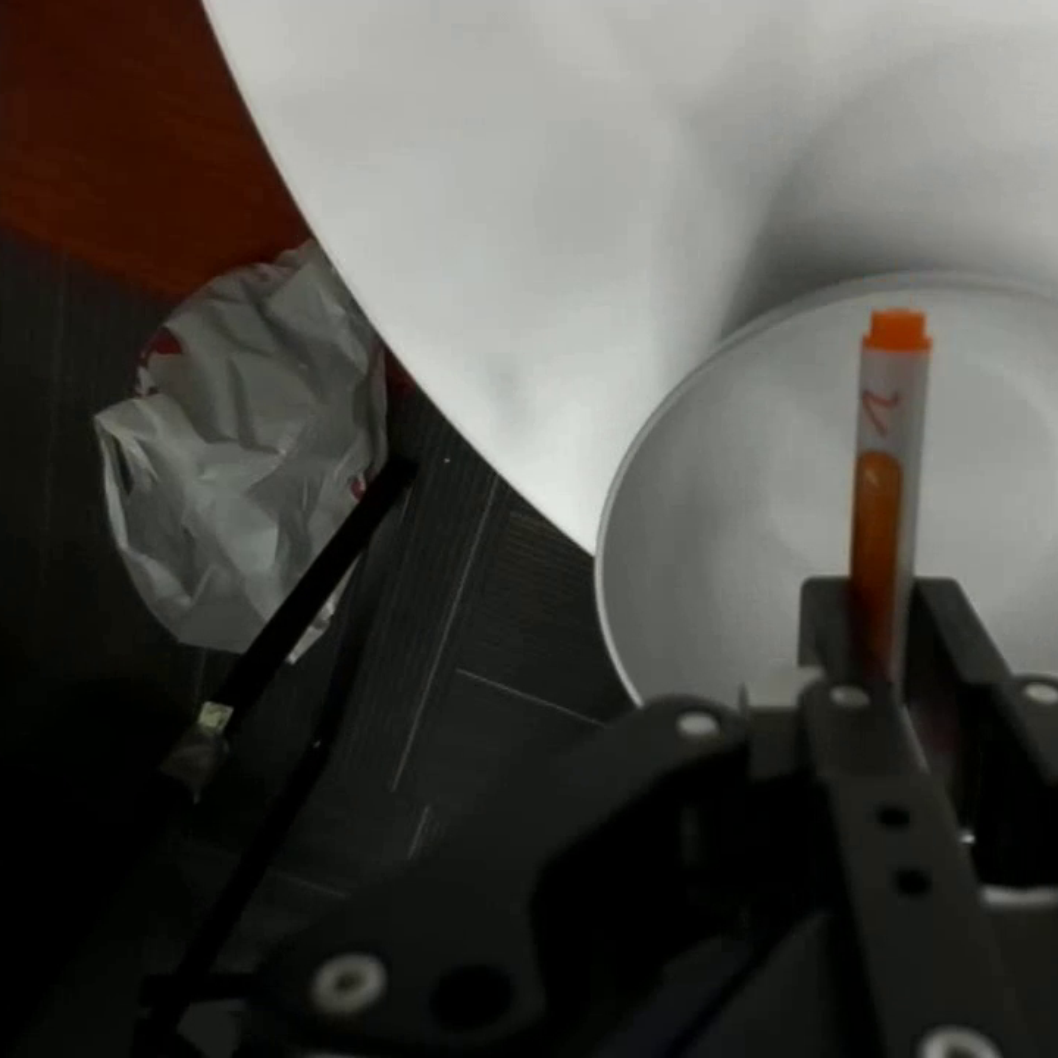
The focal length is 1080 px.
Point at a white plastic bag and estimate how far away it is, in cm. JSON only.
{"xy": [246, 435], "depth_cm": 97.1}
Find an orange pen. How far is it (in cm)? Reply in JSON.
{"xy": [892, 369], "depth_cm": 15.7}
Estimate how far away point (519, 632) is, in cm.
138.3
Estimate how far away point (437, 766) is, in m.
1.529
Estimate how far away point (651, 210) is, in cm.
30.2
